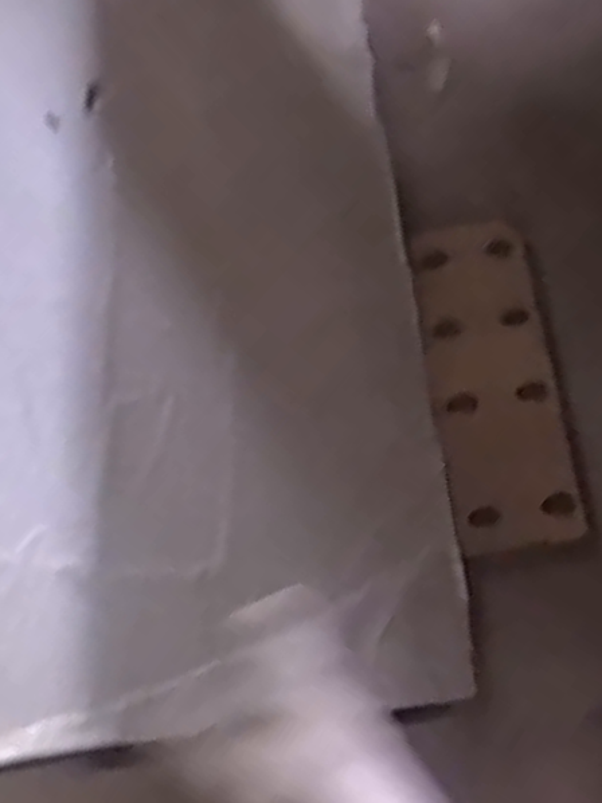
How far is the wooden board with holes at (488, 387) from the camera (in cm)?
102.6
